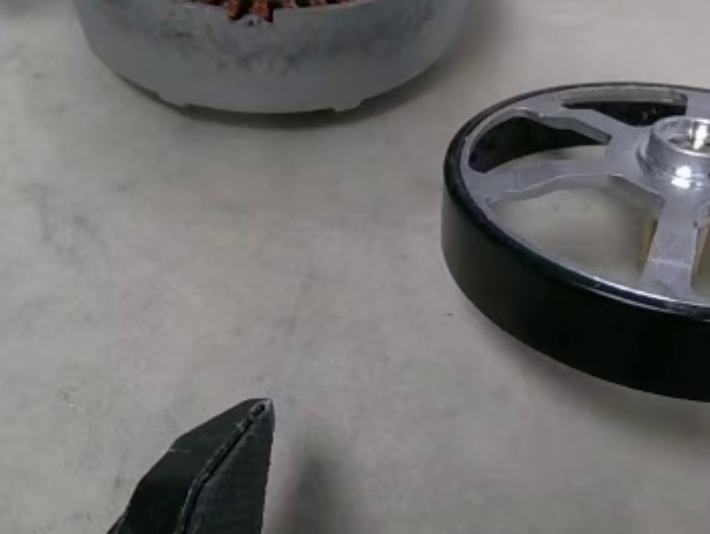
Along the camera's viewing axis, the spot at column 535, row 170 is 14 cm out.
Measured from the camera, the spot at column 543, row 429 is 12 cm away.
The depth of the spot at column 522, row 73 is 18 cm.
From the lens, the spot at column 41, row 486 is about 12 cm away.
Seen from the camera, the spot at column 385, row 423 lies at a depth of 12 cm.
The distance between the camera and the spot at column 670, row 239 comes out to 12 cm.
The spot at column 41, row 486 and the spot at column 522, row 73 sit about 13 cm from each other.
